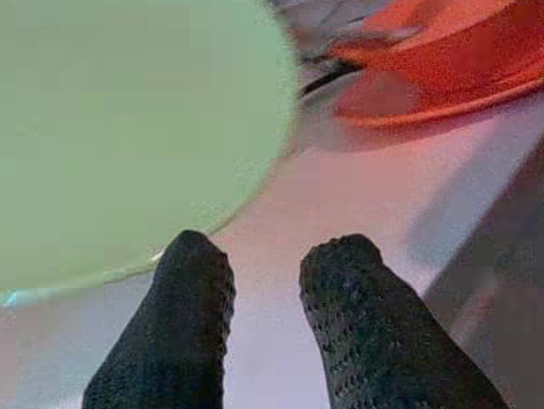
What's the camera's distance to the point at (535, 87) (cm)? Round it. The camera is 33 cm from the point at (535, 87).
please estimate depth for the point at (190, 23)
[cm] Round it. Depth: 26 cm.
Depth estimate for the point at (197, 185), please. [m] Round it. The depth is 0.18 m.
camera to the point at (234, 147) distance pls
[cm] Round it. Depth: 19 cm.
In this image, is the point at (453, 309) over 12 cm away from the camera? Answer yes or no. Yes
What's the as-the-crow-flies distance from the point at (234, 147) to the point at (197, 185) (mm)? About 21 mm.
